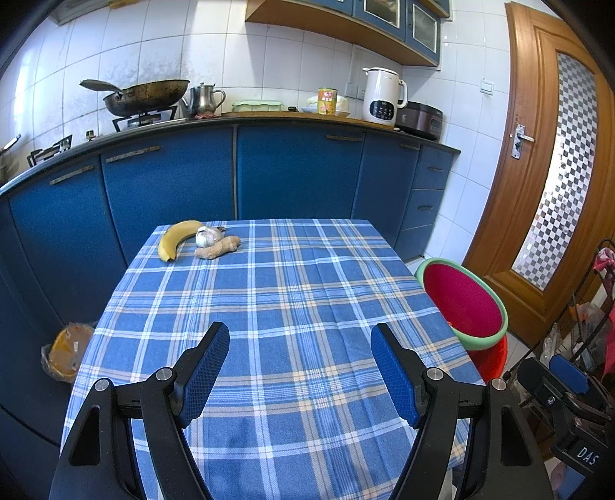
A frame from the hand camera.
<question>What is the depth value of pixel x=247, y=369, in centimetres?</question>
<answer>About 24.9 centimetres.</answer>
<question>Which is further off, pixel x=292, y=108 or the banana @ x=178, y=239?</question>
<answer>Pixel x=292, y=108.</answer>
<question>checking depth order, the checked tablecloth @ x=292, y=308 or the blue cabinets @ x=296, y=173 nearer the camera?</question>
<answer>The checked tablecloth.</answer>
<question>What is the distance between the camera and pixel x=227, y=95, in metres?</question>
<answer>About 0.854 metres.</answer>
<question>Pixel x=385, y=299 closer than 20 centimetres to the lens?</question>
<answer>No.</answer>
